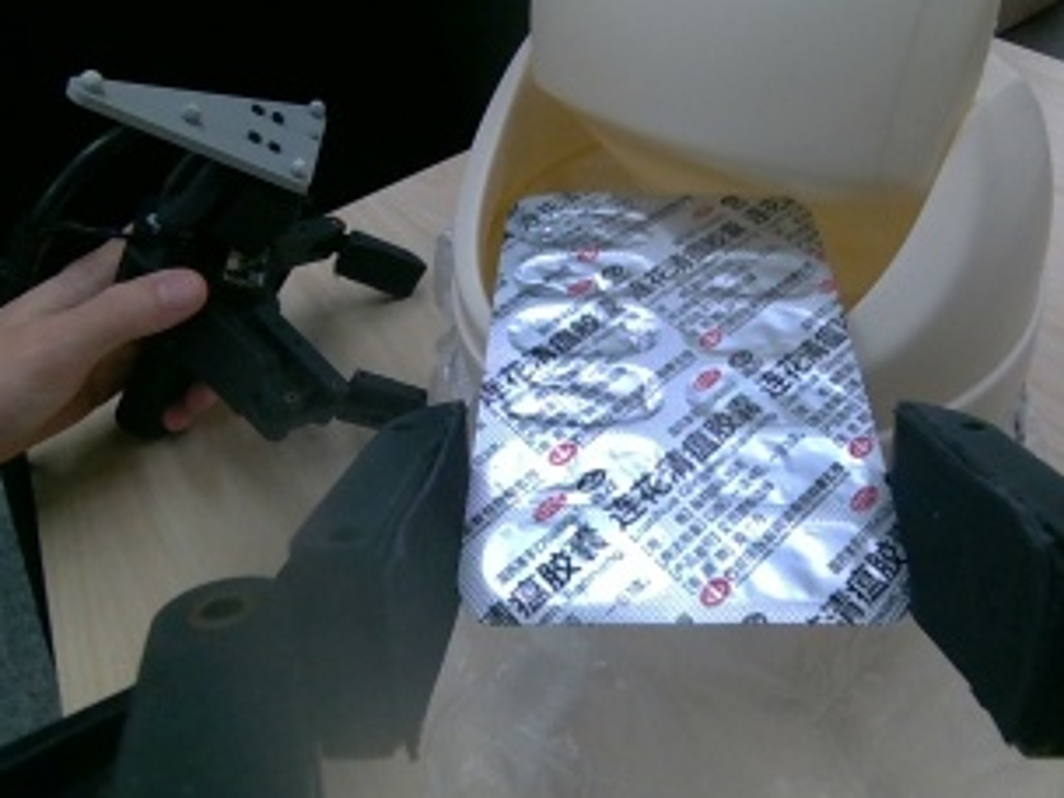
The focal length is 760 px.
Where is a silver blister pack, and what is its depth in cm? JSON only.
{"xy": [680, 502], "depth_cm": 8.5}
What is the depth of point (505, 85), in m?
0.177
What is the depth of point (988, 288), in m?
0.130
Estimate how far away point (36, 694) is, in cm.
106.3
